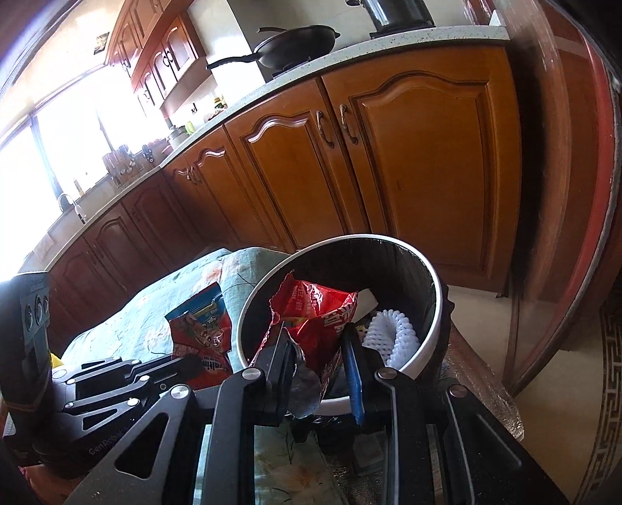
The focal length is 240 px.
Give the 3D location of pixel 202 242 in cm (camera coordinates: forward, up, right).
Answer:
(165.6, 17.8, -85.3)

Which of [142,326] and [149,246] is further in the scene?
[149,246]

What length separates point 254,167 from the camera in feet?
2.739

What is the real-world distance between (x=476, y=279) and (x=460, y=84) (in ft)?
1.857

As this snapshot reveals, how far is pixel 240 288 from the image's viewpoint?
33.1cm

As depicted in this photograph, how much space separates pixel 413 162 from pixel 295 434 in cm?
59.3

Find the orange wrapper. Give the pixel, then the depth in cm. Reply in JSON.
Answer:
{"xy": [202, 329], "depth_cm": 15.3}

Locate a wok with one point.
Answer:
[299, 41]

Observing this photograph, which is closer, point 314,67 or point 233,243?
point 314,67

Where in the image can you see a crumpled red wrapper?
[315,310]

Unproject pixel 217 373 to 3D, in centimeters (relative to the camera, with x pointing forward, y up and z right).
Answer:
(15.1, -7.7, -7.1)

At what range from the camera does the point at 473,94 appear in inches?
12.44

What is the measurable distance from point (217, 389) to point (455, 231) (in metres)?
0.676

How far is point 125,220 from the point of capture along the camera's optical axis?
3.859ft

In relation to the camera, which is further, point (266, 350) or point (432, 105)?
point (432, 105)

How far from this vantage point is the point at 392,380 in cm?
7.3

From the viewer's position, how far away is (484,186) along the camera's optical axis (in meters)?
0.447

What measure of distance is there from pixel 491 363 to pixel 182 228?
1844 millimetres

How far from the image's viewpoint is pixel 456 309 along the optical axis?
2.223 ft

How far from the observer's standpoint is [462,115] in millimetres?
366
